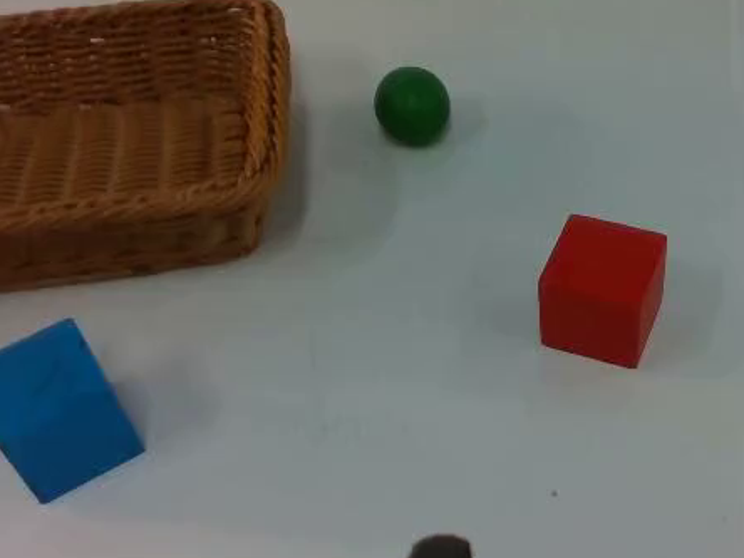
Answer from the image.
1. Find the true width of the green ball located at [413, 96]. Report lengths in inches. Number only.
1.7
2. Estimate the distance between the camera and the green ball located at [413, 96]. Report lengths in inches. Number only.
22.7
